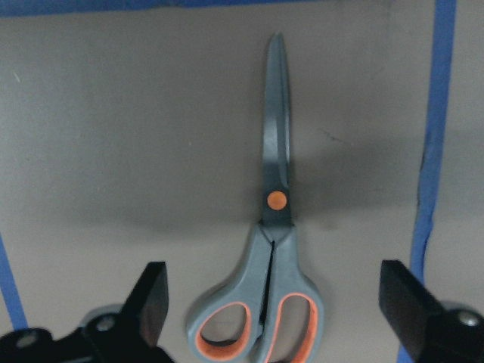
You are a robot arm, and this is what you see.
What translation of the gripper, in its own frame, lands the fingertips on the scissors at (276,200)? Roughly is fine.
right 3 mm; up 22 mm; forward 34 mm
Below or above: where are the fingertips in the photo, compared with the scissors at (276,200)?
below
